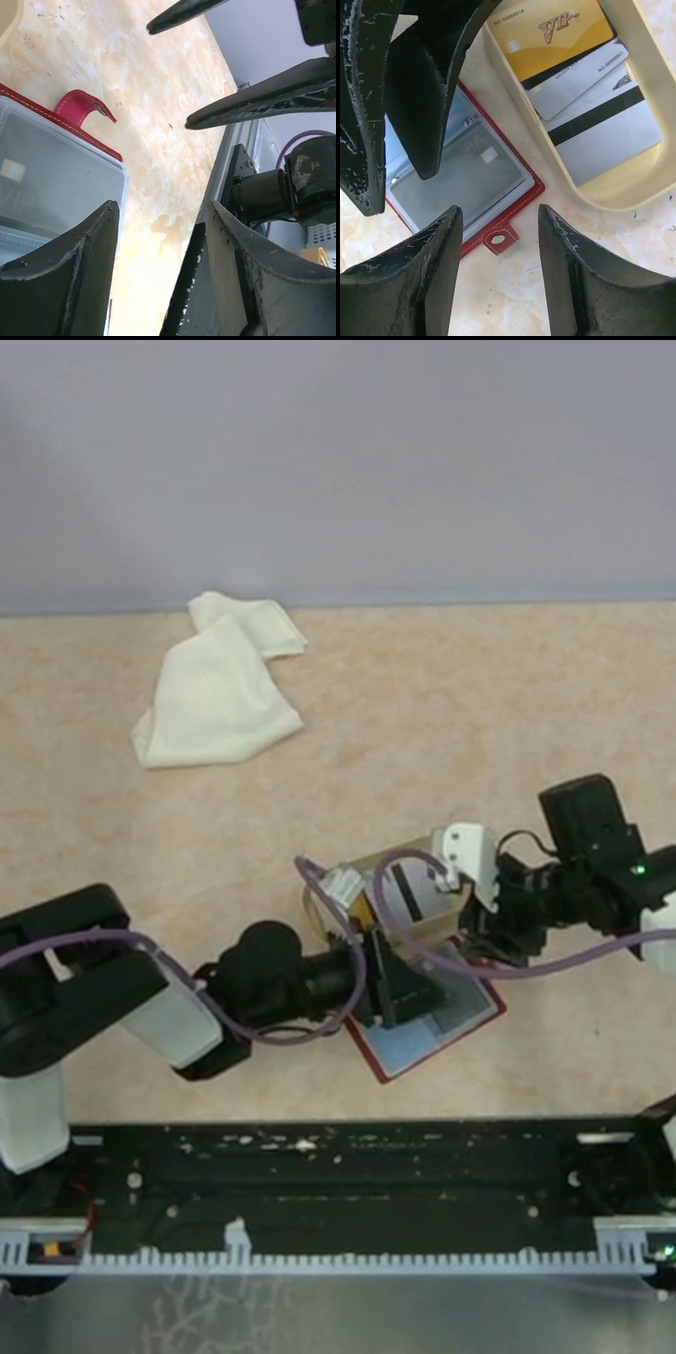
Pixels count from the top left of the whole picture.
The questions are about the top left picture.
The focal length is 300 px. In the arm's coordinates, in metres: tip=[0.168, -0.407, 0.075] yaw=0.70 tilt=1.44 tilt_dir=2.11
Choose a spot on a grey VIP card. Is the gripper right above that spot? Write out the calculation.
Grey VIP card: pixel (34, 189)
Going straight down, the gripper lands at: (77, 230)
Offset right in the picture ≈ -0.041 m
Offset up in the picture ≈ 0.009 m
Picture right, in the arm's axes = (cos(yaw), sin(yaw)) = (cos(0.70), sin(0.70)) = (0.765, 0.644)
Picture up, in the arm's axes = (-sin(yaw), cos(yaw)) = (-0.644, 0.765)
Move = offset right · picture right + offset up · picture up = -0.041 · (0.765, 0.644) + 0.009 · (-0.644, 0.765) = (-0.037, -0.020) m
New position = tip + move = (0.168, -0.407) + (-0.037, -0.020) = (0.131, -0.427) m
Distance to move = √((-0.037)² + (-0.020)²) = 0.042 m
Lined up (within 0.02 m)? 0.042 ≥ 0.02, so no
